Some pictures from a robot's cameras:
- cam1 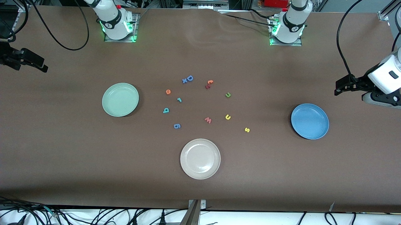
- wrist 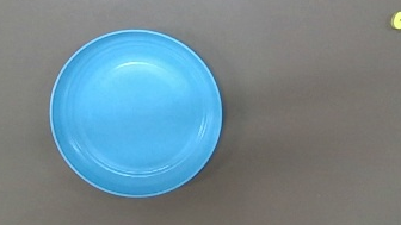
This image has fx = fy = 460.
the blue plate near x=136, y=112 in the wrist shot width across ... 199 mm.
